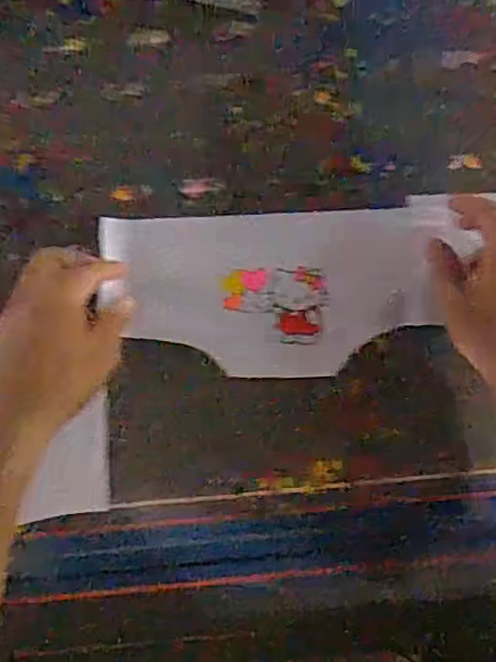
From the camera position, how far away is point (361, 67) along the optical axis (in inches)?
23.04

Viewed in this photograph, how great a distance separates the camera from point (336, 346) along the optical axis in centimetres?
52.0

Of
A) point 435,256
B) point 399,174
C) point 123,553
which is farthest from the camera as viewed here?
point 399,174

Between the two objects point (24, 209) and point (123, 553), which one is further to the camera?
point (24, 209)

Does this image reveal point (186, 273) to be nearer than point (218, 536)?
No

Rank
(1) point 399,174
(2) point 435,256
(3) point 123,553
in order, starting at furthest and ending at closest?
(1) point 399,174 → (2) point 435,256 → (3) point 123,553

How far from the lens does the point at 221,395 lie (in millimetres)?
511

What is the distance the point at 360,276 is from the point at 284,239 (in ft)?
0.23

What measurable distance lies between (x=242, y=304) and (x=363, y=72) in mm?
242

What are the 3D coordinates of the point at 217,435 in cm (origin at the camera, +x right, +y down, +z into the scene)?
(-2.3, 8.0, 50.3)

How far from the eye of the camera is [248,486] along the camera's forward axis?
0.50 m

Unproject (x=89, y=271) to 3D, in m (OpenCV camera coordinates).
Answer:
(-0.114, -0.043, 0.473)

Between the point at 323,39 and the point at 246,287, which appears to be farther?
the point at 323,39

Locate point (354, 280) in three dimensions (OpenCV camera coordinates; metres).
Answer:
(0.086, -0.041, 0.526)

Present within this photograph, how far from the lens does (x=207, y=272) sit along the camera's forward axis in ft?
1.80

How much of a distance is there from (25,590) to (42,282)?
20.0 centimetres

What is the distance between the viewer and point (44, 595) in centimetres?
42.2

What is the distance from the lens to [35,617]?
0.41 metres

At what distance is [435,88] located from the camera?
574 millimetres

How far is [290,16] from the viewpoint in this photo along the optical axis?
1.970ft

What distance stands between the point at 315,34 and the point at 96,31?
20.6cm

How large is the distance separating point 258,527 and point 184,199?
279mm

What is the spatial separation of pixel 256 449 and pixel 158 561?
108 mm
